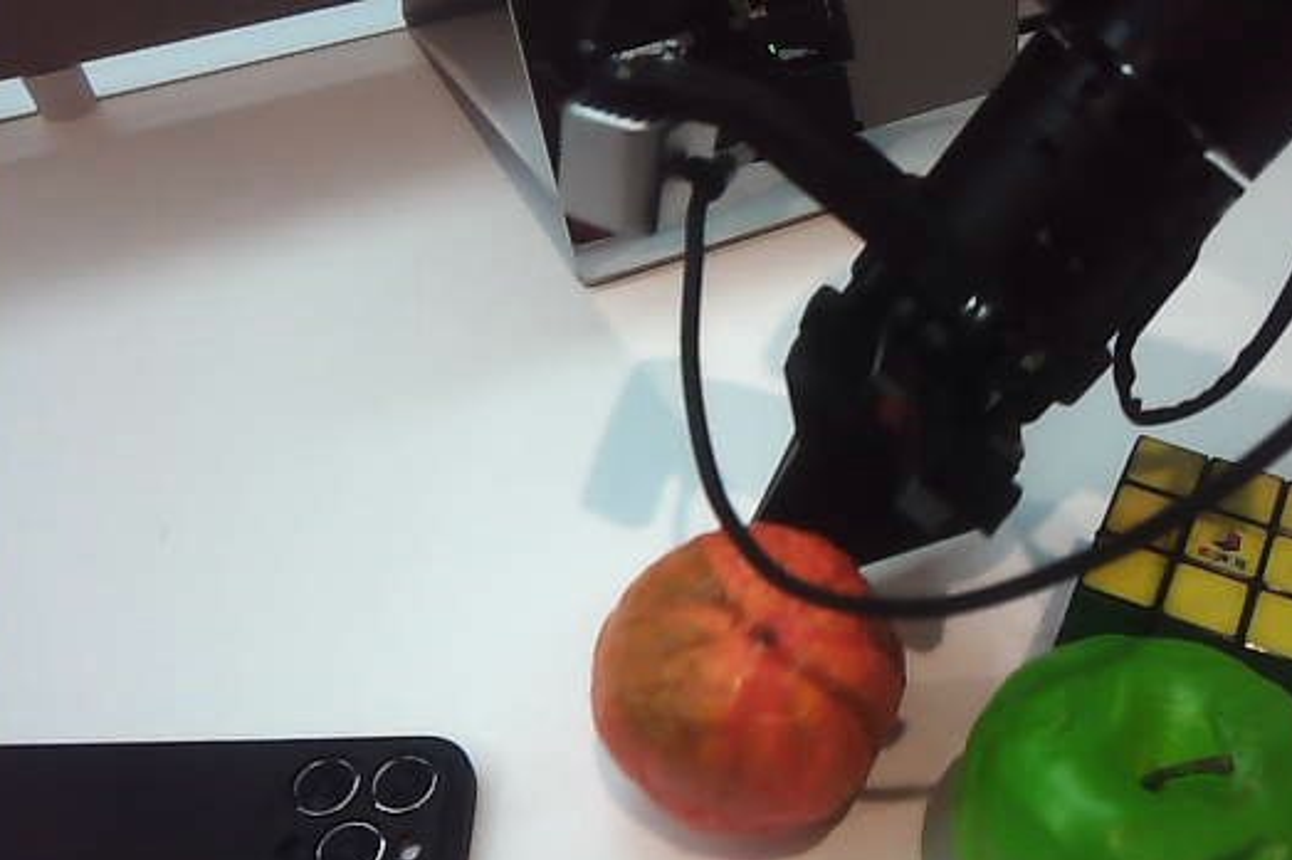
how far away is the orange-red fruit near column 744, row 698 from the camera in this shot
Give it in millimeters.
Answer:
It's 243 millimeters away.
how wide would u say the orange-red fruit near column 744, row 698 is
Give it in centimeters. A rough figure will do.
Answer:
My estimate is 7 centimeters.
